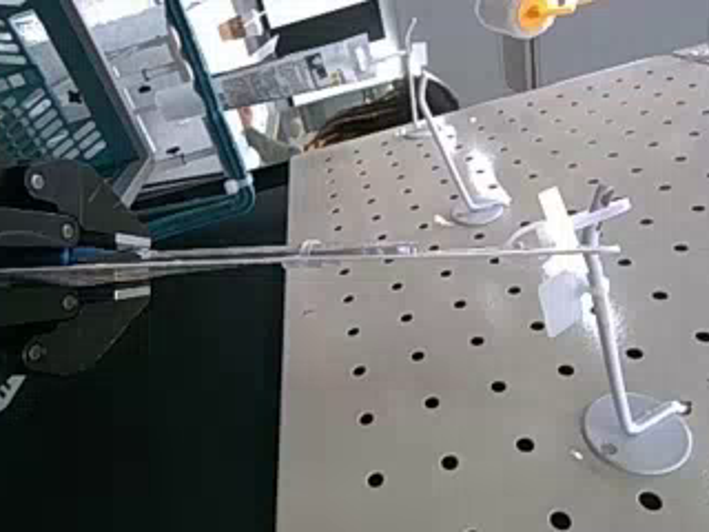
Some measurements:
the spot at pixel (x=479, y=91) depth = 4054 mm.
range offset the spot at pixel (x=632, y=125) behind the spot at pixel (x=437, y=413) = 172 mm.
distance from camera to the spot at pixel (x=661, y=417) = 172 mm.
